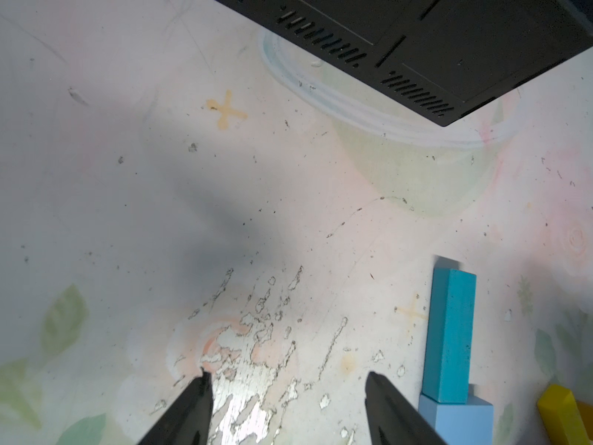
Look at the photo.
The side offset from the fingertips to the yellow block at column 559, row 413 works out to 23.9 cm right.
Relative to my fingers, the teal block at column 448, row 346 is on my right.
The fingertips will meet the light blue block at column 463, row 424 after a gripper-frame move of 12.3 cm right, 10.5 cm down and 3.8 cm forward.
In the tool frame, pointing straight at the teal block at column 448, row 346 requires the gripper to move down.
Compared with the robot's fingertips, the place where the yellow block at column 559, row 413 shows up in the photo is lower.
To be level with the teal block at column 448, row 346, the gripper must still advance 6.2 cm.
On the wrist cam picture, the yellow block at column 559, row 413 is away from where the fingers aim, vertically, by 14.4 cm down.
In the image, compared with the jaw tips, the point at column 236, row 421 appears lower.
